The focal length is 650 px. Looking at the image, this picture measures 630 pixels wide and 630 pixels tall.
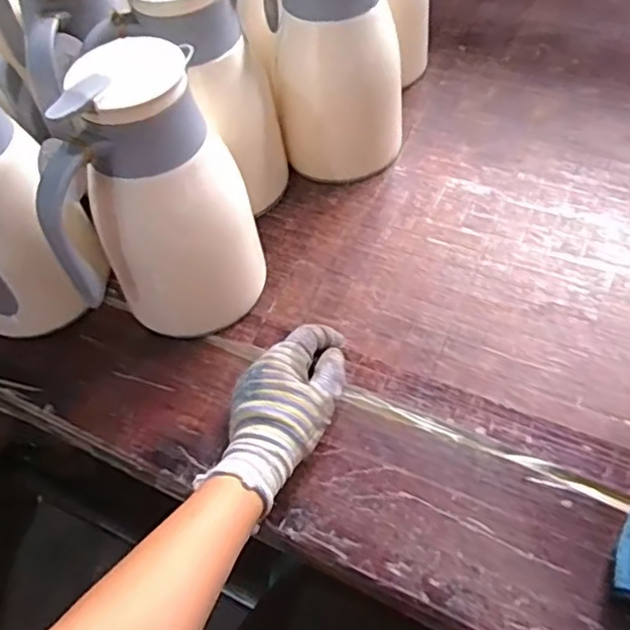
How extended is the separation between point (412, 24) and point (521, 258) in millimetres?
319

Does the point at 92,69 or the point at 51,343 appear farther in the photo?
the point at 51,343

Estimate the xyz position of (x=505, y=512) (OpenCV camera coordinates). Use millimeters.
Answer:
(138, 143, 507)

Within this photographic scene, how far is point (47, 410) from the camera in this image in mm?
571

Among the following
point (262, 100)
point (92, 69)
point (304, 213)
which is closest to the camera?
point (92, 69)

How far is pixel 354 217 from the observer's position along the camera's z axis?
2.241ft

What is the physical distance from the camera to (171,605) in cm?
39.1

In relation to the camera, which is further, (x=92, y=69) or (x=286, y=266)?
(x=286, y=266)

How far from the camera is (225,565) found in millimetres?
441

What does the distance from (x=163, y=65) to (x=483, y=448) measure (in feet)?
1.24

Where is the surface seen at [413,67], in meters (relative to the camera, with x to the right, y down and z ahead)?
(0.121, -0.307, 0.795)

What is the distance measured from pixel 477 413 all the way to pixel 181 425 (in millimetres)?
244

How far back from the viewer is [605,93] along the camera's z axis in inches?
30.48

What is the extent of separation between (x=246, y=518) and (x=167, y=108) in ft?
0.95

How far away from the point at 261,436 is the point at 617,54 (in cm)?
66.1

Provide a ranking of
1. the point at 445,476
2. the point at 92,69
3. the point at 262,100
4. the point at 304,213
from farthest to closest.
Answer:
the point at 304,213
the point at 262,100
the point at 445,476
the point at 92,69

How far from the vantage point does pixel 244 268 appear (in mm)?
588

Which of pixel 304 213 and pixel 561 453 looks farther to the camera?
pixel 304 213

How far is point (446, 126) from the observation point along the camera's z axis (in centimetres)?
76.4

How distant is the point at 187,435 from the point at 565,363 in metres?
0.32

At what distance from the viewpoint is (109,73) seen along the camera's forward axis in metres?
0.44

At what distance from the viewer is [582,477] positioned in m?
0.52

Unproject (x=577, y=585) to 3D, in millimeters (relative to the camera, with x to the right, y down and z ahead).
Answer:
(176, 181, 475)
